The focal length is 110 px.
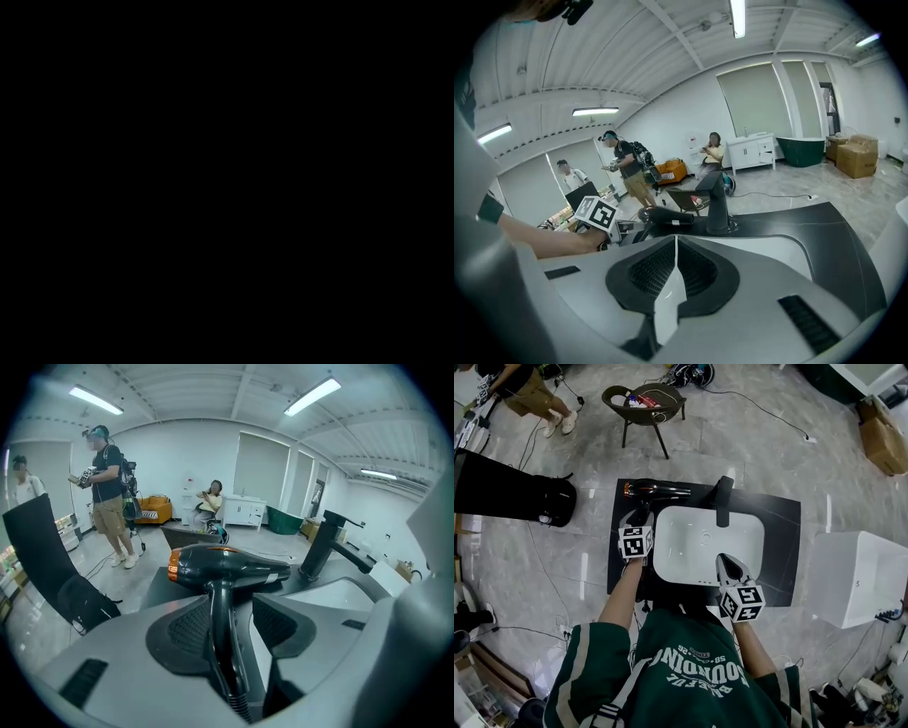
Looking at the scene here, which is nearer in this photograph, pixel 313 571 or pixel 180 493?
pixel 313 571

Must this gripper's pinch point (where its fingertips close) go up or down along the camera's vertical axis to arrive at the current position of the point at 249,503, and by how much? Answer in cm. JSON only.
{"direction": "up", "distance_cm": 99.4}

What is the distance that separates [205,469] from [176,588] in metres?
2.841

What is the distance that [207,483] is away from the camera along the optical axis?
242.5 centimetres

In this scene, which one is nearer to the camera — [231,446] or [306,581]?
[306,581]

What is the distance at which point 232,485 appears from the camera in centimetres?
256.8

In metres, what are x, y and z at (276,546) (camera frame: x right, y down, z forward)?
(0.985, 0.052, 2.095)

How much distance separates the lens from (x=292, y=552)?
1.932 m

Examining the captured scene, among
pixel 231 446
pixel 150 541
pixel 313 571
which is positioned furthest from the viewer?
pixel 231 446

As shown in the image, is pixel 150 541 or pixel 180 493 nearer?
pixel 150 541

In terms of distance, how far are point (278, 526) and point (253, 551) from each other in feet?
4.269

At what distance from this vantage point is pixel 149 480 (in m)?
2.096

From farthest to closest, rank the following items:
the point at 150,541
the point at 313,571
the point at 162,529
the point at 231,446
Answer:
the point at 231,446
the point at 150,541
the point at 162,529
the point at 313,571

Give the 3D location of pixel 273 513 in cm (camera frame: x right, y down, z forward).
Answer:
(115.2, -76.0, 252.8)

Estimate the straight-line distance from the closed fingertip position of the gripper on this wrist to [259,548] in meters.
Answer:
1.921

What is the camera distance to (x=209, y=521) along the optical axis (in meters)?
1.895

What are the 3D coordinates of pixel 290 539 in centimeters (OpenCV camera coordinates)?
(158.2, -11.7, 251.1)

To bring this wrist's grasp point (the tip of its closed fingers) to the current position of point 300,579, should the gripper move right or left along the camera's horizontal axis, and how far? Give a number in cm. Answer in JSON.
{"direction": "right", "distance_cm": 18.9}

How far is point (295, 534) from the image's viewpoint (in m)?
2.915

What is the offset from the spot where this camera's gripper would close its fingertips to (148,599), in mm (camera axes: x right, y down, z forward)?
(-160, 53, 53)

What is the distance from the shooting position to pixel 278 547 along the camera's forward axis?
6.696 ft

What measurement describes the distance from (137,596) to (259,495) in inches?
129.35

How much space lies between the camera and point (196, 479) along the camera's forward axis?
234.5 cm

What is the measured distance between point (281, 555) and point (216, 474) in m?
2.358

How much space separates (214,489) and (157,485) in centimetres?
159.3

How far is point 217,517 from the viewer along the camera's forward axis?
2856 mm

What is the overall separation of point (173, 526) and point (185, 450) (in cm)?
187.7
